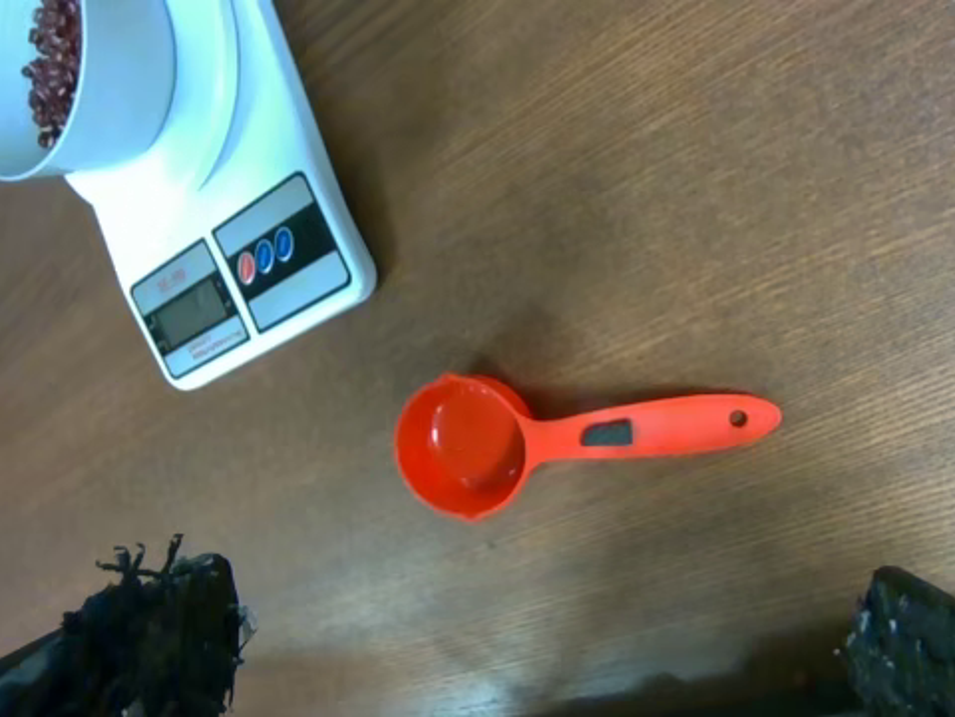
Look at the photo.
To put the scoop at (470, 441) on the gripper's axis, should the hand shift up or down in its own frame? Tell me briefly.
It's down in the gripper's frame.

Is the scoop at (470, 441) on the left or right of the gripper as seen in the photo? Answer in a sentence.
Aligning the TCP with the scoop at (470, 441) requires a shift to the left.

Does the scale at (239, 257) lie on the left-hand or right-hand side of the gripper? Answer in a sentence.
For alignment with the scale at (239, 257), the direction of travel is left.

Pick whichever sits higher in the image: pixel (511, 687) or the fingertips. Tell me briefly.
The fingertips are higher in the image.

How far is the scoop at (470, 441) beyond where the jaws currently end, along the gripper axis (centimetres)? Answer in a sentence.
Depth-wise, along the approach, the scoop at (470, 441) lies in front of the fingers by 16.6 centimetres.

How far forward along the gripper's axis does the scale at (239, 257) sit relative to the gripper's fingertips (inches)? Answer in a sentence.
The approach depth from the fingertips to the scale at (239, 257) is about 9.2 inches.

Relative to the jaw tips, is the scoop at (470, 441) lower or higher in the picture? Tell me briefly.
The scoop at (470, 441) is higher in the picture.

